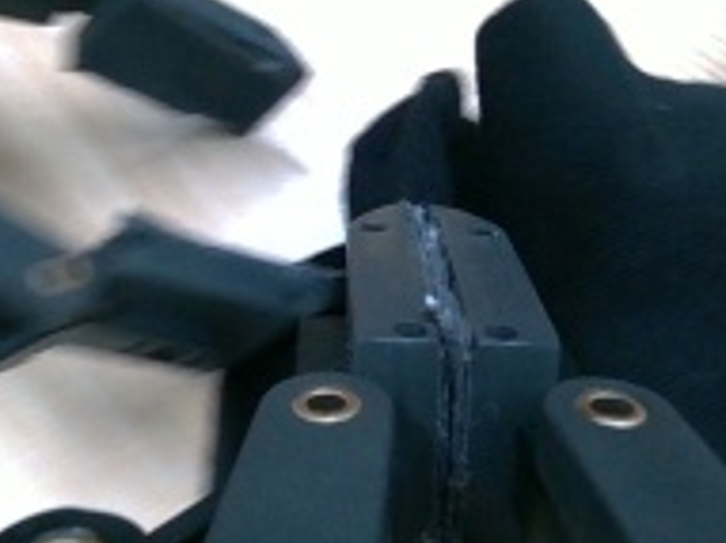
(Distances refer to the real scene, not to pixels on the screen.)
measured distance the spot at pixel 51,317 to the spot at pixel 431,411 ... 4.8cm
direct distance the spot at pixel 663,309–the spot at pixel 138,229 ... 7.0cm
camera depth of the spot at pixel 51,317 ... 9.8cm
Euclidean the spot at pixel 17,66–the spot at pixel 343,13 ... 7.2cm
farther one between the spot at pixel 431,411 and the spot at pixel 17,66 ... the spot at pixel 17,66
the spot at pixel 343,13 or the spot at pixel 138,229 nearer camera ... the spot at pixel 138,229
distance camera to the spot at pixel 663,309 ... 10.8cm
